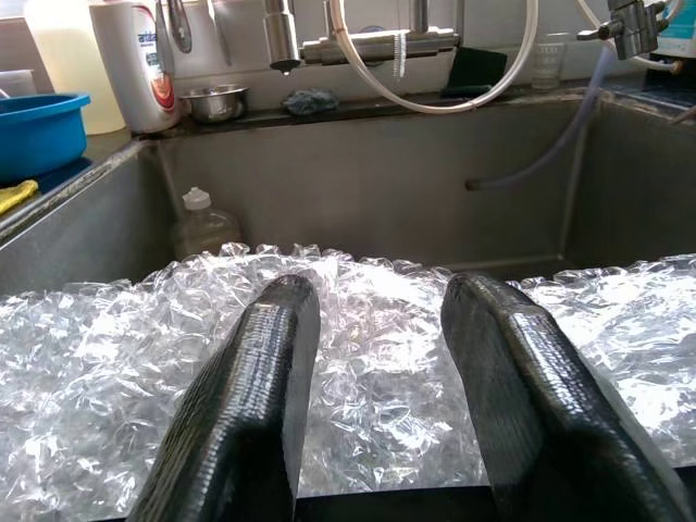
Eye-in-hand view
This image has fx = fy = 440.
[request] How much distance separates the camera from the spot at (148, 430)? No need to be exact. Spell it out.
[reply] eleven centimetres
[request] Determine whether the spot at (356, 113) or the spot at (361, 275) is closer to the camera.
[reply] the spot at (361, 275)
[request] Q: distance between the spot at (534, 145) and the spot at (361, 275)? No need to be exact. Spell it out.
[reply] forty-nine centimetres
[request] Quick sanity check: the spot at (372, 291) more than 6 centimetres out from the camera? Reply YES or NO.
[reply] YES
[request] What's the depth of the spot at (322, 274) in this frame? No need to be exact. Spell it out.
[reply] fourteen centimetres
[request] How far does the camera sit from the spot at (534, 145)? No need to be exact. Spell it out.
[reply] fifty-five centimetres
